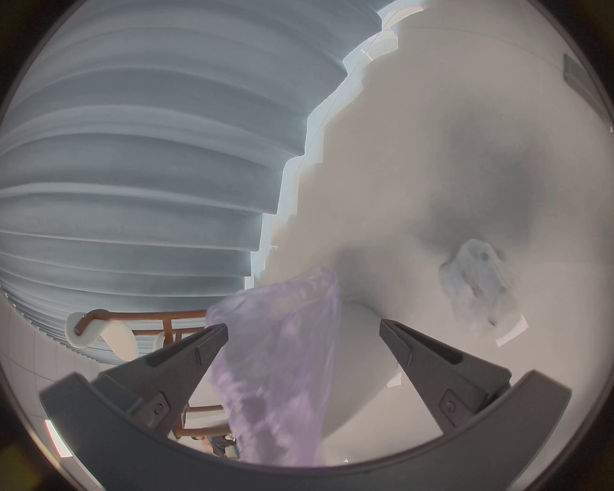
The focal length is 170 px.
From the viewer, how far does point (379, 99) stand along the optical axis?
23.8 cm

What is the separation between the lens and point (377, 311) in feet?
0.840

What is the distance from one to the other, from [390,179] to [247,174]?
0.391 meters

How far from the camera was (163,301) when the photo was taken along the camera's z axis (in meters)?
0.668

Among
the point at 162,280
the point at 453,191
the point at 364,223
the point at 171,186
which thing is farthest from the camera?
the point at 162,280

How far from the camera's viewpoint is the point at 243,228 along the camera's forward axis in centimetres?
59.7

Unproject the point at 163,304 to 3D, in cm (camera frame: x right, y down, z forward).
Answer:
(-75.1, 30.3, 67.1)

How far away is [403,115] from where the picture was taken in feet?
0.693

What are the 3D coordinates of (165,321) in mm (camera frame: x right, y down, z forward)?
(-472, 249, 420)

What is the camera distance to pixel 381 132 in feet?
0.814

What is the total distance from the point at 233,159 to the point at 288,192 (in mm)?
190

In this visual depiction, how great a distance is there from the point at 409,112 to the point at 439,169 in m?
0.121

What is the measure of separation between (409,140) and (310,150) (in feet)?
0.860

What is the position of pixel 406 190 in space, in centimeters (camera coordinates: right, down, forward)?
(15.0, -8.5, 22.0)

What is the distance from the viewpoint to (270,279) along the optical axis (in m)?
0.598

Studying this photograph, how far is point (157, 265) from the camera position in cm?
52.0

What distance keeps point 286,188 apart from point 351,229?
11.87 inches

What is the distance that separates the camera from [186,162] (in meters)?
0.350

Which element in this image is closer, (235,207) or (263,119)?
(263,119)

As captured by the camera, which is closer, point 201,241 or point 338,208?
point 338,208

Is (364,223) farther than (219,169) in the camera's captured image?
No

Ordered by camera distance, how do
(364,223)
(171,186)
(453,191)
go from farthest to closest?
(171,186) > (364,223) > (453,191)

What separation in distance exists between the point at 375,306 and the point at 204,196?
19.01 inches
